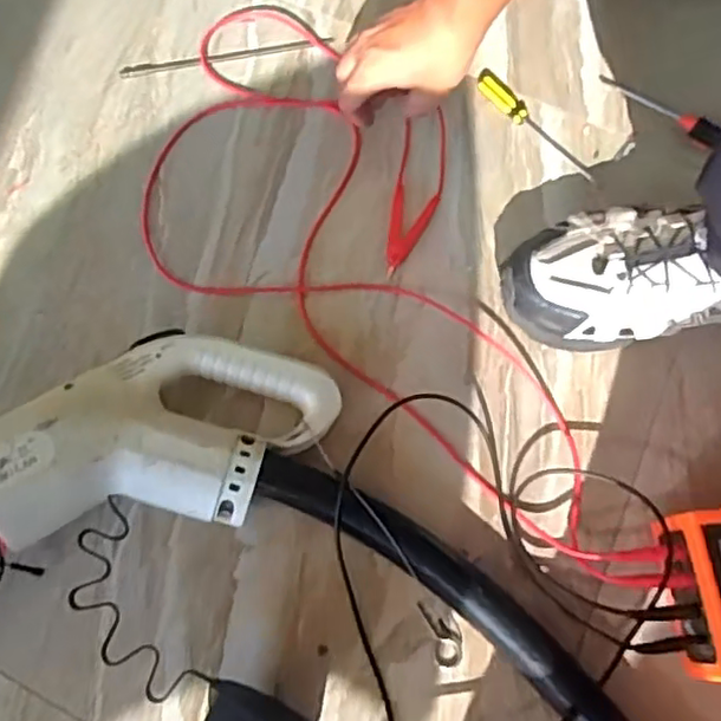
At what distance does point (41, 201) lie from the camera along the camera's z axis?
585mm

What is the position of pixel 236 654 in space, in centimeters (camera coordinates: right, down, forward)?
(-8.1, 19.2, 47.6)

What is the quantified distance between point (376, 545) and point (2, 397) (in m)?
0.298

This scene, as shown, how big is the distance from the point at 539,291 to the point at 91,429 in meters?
0.326

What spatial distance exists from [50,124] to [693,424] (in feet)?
1.936

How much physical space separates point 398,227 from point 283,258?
99 millimetres

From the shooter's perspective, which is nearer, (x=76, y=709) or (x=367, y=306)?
(x=76, y=709)

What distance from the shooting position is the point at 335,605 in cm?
49.2

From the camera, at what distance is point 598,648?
475 mm

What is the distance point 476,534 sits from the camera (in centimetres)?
52.2

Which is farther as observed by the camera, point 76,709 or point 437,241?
point 437,241

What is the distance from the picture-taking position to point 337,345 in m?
0.562

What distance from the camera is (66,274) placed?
1.859 feet

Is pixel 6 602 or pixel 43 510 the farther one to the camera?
pixel 6 602

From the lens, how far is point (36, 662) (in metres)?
0.471

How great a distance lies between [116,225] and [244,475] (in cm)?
26.1

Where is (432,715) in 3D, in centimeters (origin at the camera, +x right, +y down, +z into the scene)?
(4.6, 23.0, 48.2)

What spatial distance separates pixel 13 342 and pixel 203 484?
8.29 inches

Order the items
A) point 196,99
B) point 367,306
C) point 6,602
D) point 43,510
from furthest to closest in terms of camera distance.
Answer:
point 196,99 > point 367,306 > point 6,602 > point 43,510

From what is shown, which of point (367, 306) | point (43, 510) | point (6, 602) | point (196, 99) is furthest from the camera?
point (196, 99)

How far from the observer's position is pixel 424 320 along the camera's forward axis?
57.1 centimetres

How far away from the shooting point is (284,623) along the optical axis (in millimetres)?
486

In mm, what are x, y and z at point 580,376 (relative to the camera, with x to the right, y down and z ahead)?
(171, 12, 570)
